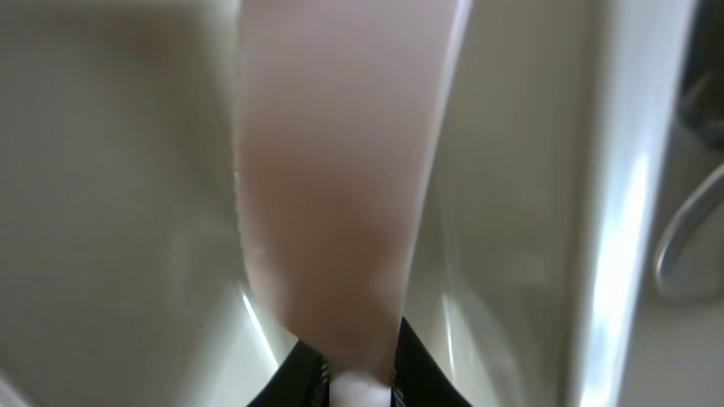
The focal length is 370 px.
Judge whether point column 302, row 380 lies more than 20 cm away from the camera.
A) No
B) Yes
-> A)
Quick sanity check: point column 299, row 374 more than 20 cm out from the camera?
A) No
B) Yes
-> A)
